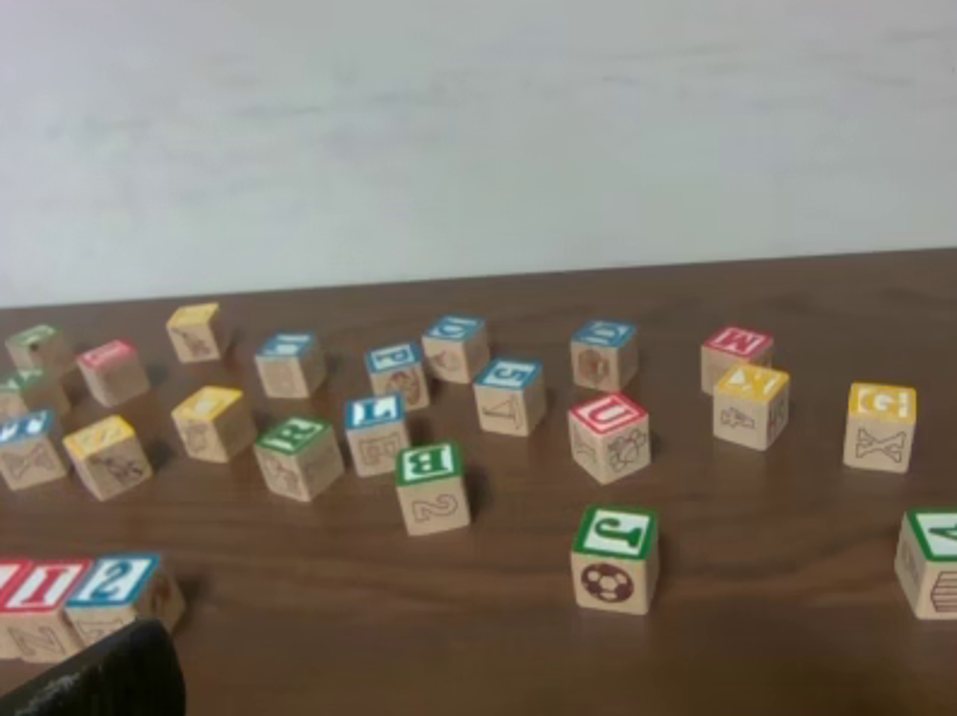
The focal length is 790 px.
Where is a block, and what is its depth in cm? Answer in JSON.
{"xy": [953, 553], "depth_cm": 28.8}
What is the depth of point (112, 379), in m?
0.50
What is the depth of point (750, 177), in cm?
57.5
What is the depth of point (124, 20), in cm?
55.1
